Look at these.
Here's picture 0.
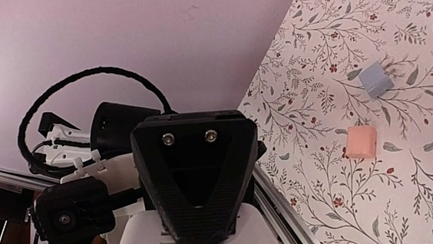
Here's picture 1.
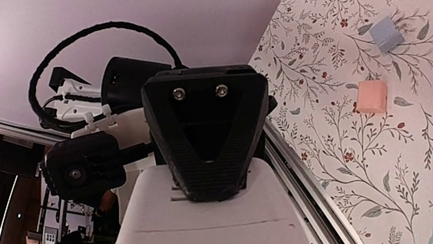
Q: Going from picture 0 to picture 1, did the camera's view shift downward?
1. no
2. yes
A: 2. yes
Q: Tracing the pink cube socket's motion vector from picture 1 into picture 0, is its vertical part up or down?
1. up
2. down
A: 2. down
